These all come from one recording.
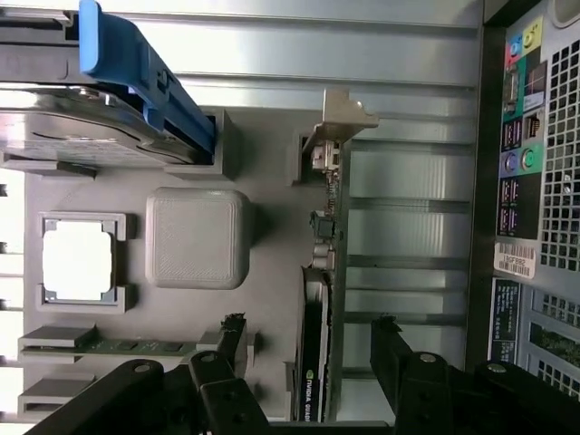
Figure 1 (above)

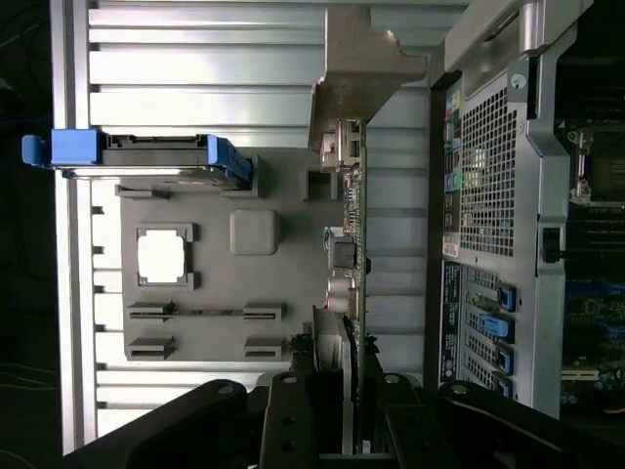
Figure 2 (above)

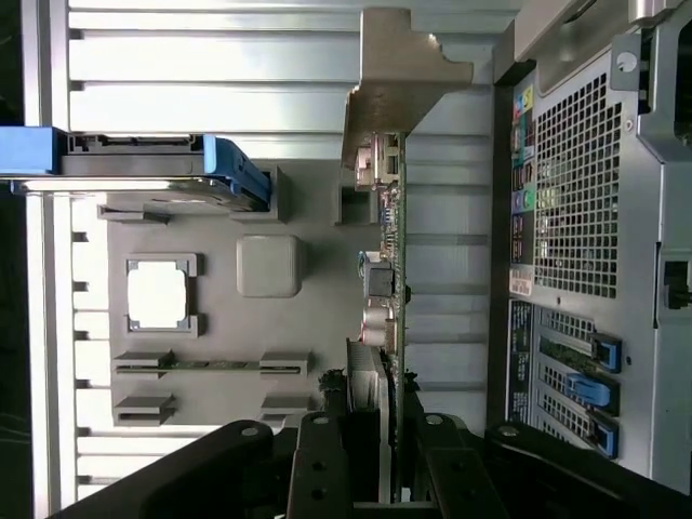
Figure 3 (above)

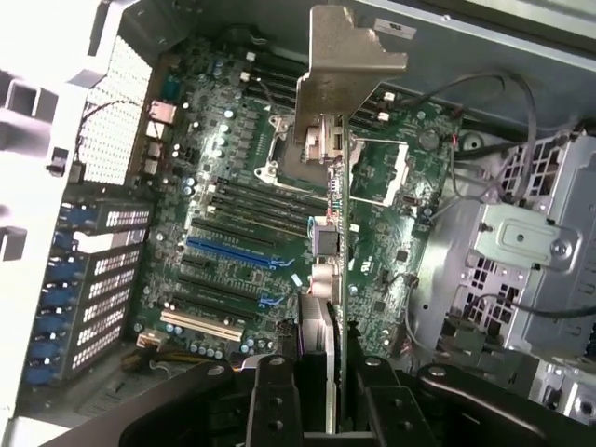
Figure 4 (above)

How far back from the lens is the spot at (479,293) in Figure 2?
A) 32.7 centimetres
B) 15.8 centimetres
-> A)
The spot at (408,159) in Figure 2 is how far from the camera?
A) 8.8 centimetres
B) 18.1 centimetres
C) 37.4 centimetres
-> C)
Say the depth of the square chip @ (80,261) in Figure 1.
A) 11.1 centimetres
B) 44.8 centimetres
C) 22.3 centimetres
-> C)
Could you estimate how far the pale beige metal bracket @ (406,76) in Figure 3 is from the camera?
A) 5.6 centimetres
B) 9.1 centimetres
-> B)
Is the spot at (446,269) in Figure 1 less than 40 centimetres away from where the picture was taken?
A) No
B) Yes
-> B)
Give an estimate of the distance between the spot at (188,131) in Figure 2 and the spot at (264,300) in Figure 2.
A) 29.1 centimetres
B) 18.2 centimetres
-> B)
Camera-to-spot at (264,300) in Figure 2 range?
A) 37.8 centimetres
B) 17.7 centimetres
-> A)
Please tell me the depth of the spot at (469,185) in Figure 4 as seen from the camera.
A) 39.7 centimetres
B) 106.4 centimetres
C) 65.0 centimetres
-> A)
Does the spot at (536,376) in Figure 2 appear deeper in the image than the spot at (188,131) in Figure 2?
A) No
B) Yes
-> A)
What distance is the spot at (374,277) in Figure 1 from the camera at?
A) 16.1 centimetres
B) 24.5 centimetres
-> B)
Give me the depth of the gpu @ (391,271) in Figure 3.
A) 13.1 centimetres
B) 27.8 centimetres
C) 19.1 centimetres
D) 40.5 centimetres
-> A)
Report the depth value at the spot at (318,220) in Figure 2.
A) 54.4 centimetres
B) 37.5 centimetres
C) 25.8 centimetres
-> B)
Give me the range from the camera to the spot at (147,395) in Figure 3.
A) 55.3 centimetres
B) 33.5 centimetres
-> B)
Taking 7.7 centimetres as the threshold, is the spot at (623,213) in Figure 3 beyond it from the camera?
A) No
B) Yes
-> B)
